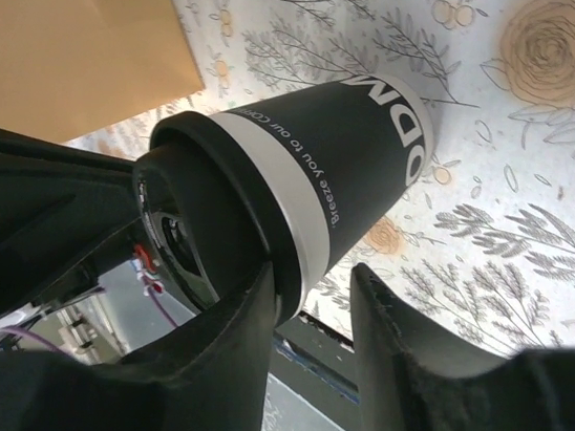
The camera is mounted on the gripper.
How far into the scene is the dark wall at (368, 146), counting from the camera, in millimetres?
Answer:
~178 mm
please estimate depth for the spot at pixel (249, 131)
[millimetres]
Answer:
~154 mm
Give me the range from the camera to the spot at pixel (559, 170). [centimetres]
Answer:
~18.3 cm
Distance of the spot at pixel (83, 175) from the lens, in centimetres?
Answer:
~17.8 cm
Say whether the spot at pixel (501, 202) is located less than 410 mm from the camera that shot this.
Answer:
Yes
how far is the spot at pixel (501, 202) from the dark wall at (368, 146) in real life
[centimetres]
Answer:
~7.9 cm
